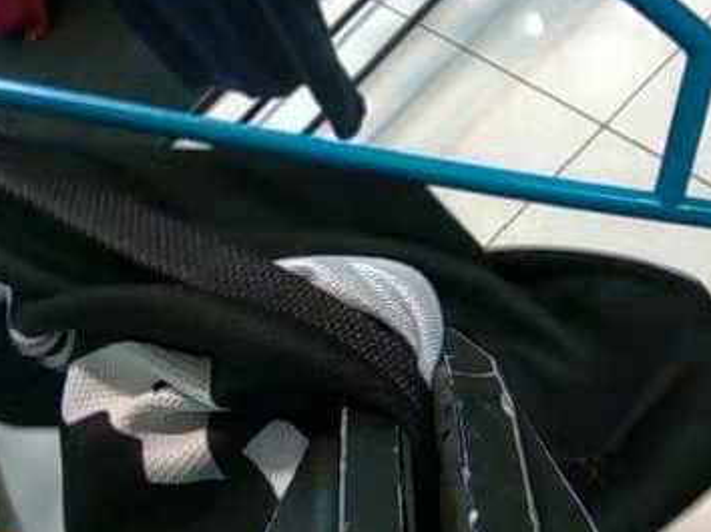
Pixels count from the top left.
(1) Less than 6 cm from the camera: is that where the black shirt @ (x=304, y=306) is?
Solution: Nope
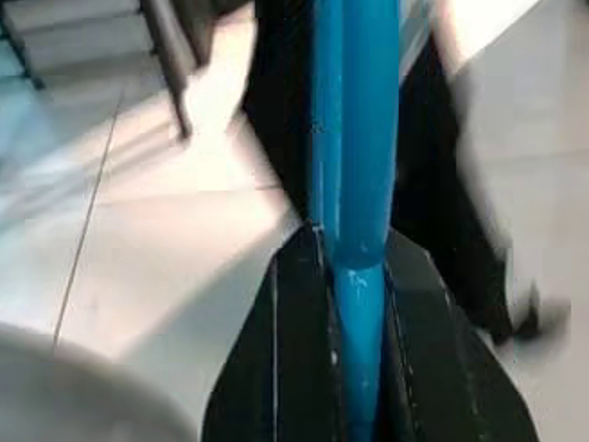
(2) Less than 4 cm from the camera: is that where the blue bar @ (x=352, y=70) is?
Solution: Nope
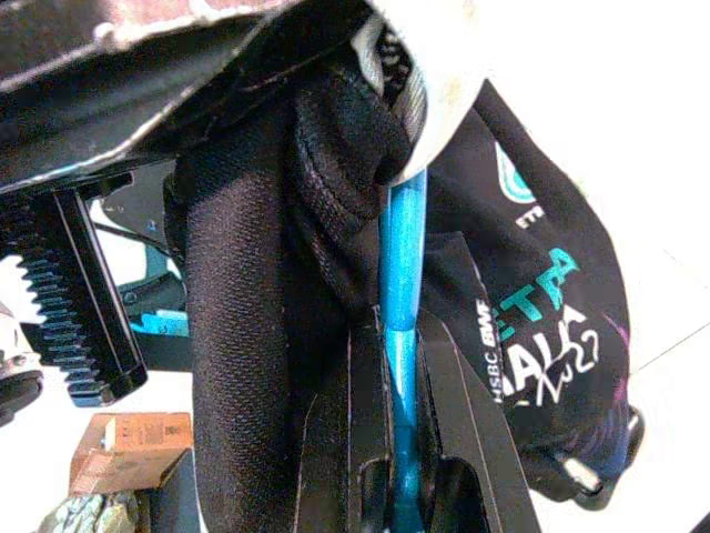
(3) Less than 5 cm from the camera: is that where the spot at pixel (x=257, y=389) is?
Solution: Nope
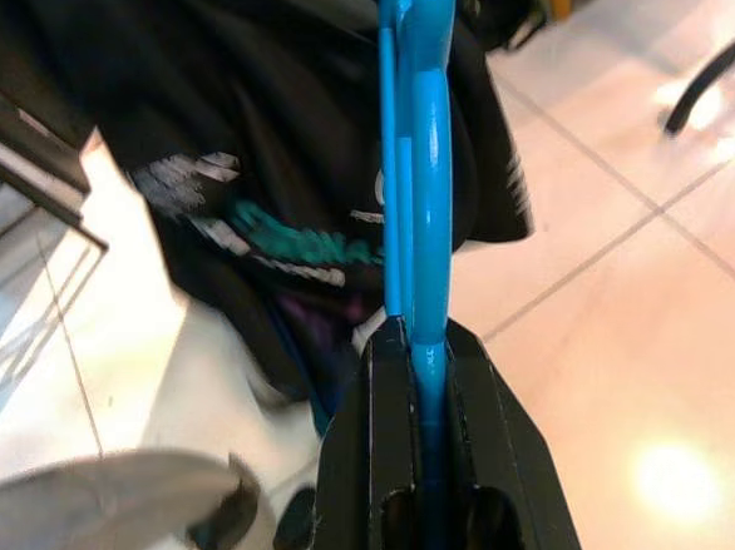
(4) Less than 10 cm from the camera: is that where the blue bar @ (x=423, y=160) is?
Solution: Yep
